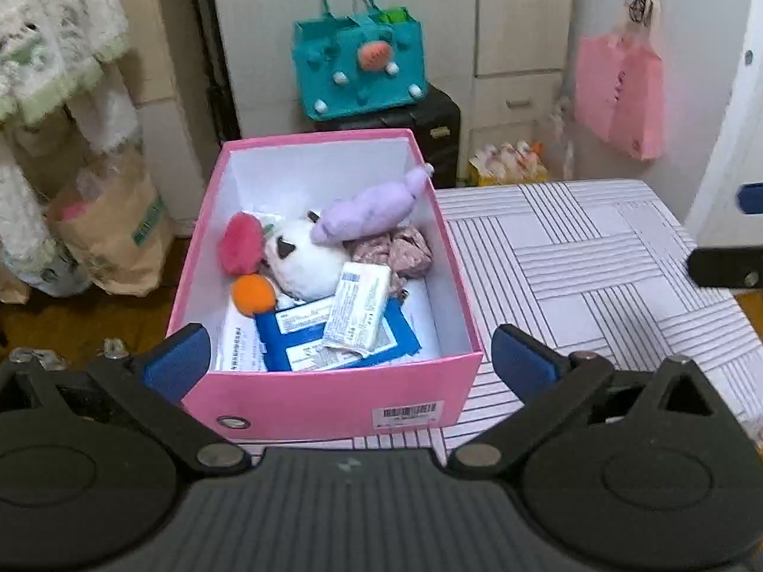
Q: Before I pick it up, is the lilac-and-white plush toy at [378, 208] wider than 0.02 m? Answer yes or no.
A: Yes.
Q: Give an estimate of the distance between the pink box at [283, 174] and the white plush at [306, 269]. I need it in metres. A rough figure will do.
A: 0.14 m.
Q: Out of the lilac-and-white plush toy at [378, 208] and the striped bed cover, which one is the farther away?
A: The striped bed cover.
